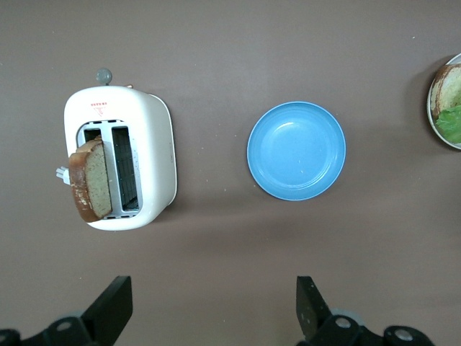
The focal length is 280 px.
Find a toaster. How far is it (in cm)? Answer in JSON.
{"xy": [130, 118], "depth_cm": 40.9}
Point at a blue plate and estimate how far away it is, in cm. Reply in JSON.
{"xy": [297, 142], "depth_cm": 57.2}
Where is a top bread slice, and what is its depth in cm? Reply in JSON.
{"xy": [87, 162], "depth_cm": 36.1}
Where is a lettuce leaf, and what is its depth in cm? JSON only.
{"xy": [449, 122], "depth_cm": 54.1}
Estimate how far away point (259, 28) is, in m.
0.541
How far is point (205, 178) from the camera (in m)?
0.588
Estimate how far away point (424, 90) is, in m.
0.564
